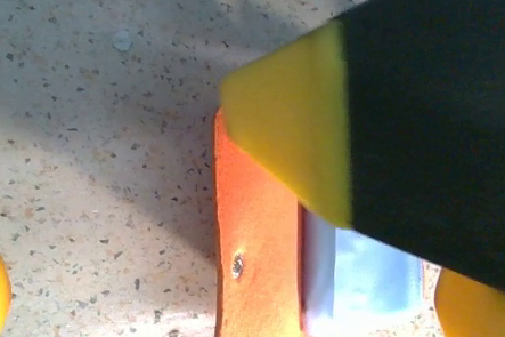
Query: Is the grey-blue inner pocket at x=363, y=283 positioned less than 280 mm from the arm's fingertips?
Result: yes
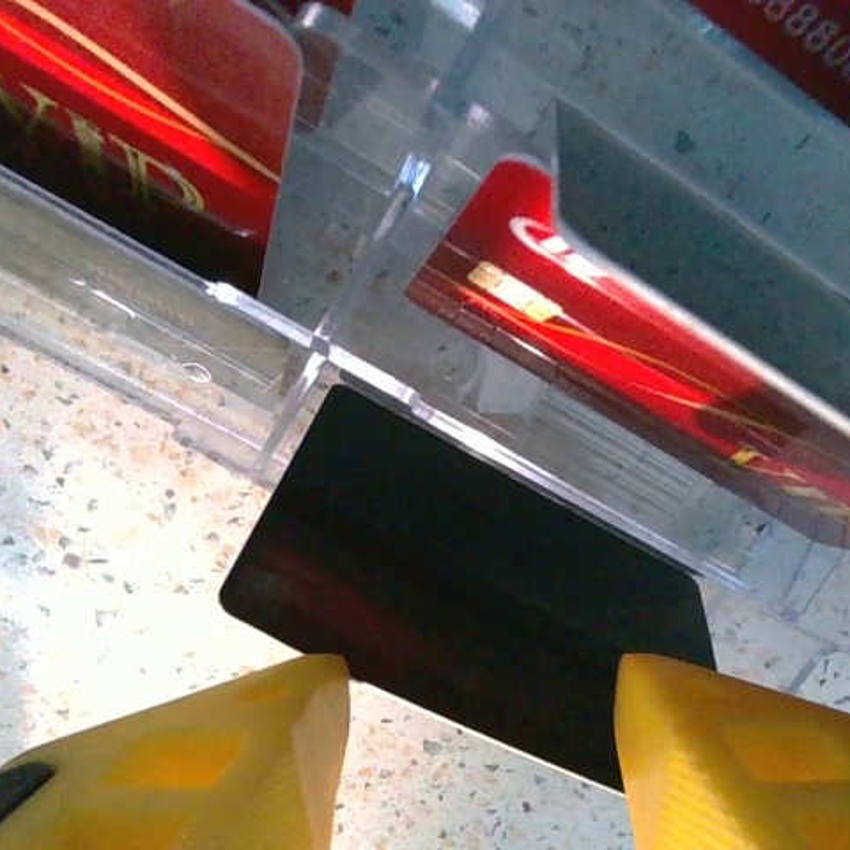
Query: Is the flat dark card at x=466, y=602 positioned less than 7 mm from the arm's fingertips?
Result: no
